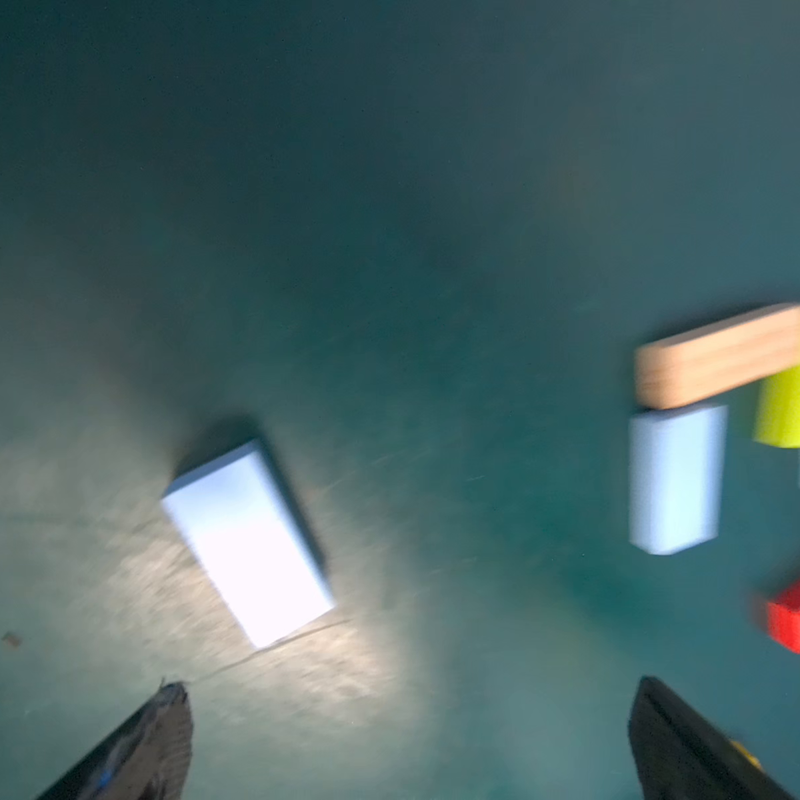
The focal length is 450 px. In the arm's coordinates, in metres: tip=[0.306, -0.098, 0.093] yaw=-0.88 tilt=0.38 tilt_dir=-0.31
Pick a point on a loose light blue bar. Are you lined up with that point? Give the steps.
Loose light blue bar: pixel (249, 547)
Spot straight below the gripper: (347, 501)
Gap right in the image ≈ -0.035 m
Gap up in the image ≈ -0.003 m
Image right, in the arm's axes = (cos(yaw), sin(yaw)) = (cos(-0.88), sin(-0.88)) = (0.637, -0.771)
Image up, in the arm's axes = (-sin(yaw), cos(yaw)) = (0.771, 0.637)
Move = gap right × image right + gap up × image up = -0.035 × (0.637, -0.771) + (-0.003) × (0.771, 0.637) = (-0.025, 0.025) m
New position = tip + move = (0.306, -0.098) + (-0.025, 0.025) = (0.281, -0.073) m
Distance to move = √((-0.025)² + 0.025²) = 0.035 m
Lined up (within 0.02 m)? 0.035 ≥ 0.02, so no
